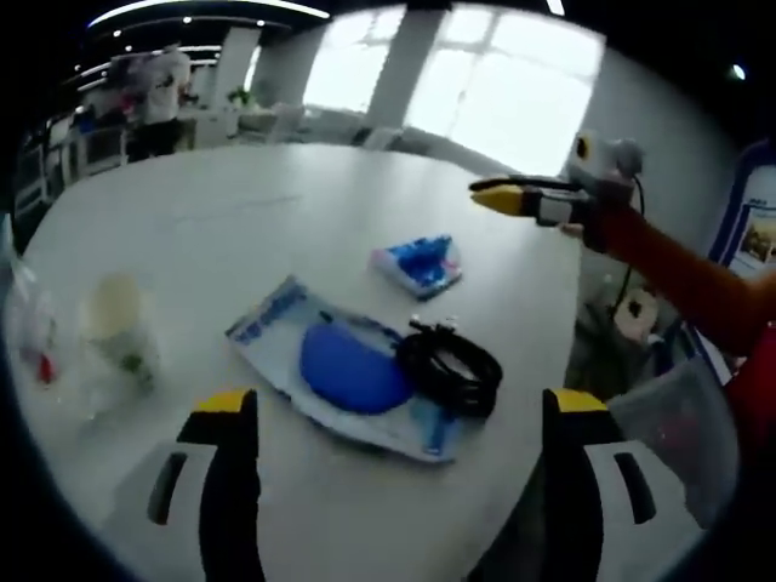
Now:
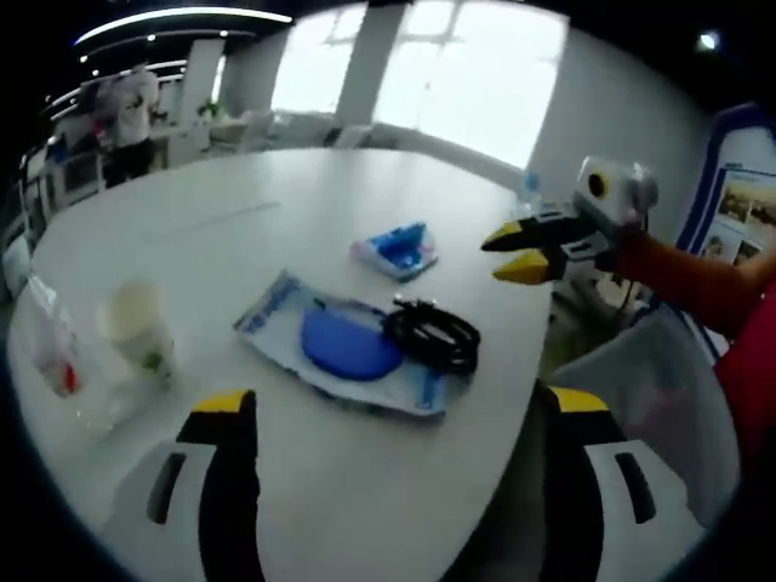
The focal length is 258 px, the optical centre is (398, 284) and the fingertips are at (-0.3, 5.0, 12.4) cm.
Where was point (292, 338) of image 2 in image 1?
[290, 355]
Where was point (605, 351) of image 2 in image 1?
[632, 401]
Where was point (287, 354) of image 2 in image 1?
[282, 373]
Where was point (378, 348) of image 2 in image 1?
[386, 377]
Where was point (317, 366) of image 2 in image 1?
[313, 391]
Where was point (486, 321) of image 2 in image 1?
[508, 354]
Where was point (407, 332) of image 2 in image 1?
[421, 360]
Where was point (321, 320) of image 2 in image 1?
[325, 337]
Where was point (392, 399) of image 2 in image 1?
[396, 439]
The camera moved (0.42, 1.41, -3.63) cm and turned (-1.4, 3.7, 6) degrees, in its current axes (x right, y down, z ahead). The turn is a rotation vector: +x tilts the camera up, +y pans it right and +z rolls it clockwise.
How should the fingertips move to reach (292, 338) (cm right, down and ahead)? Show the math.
In image 1: (290, 355)
Lens distortion: too large to triangulate
Estimated depth ~ 23.6 cm
Right of the camera ~ -10.4 cm
Down from the camera ~ 5.3 cm
From the fingertips = (right, down, depth) - fingertips = (-10.4, 5.3, 23.6) - (-0.3, 5.0, 12.4) = (-10.1, 0.3, 11.2) cm
Between the fingers? no
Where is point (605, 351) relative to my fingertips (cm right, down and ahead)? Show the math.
In image 1: (632, 401)
Lens distortion: too large to triangulate
Estimated depth ~ 21.1 cm
Right of the camera ~ 23.1 cm
Down from the camera ~ 7.4 cm
From the fingertips = (right, down, depth) - fingertips = (23.1, 7.4, 21.1) - (-0.3, 5.0, 12.4) = (23.4, 2.4, 8.7) cm
Between the fingers? no
